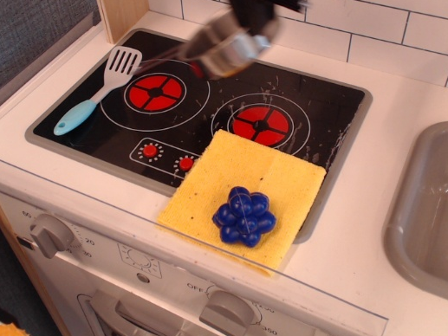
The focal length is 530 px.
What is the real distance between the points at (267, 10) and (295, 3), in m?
0.048
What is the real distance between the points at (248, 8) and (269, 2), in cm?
1.7
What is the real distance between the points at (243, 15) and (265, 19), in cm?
1.9
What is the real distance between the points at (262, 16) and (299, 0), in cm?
4.0
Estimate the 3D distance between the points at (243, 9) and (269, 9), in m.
0.020
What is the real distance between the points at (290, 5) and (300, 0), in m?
0.010
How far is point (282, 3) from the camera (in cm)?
38.7
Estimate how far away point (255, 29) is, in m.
0.425
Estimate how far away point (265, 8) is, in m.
0.401
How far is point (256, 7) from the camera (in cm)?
39.6
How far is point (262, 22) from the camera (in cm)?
41.2
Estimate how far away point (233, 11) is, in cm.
42.5
